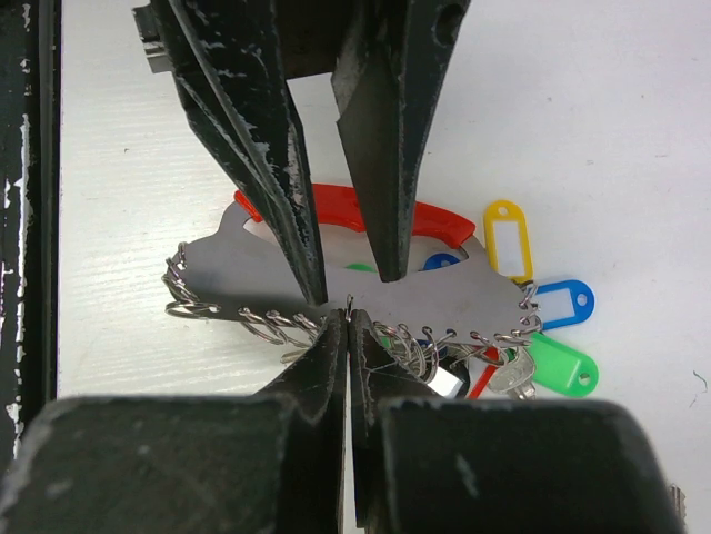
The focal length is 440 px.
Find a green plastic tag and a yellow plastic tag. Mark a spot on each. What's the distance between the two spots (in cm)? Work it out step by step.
Green plastic tag: pixel (567, 372), depth ≈ 20.6 cm
Yellow plastic tag: pixel (504, 219), depth ≈ 22.7 cm
Gap in the image plane ≈ 7.9 cm
Depth gap = 22.7 − 20.6 = 2.1 cm
Distance = √(gap in the image plane² + depth gap²) = √(7.9² + 2.1²) = 8.2 cm
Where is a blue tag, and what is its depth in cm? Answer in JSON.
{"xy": [581, 295], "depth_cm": 21.9}
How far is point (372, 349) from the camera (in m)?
0.104
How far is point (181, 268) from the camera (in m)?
0.168
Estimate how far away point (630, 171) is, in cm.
24.0
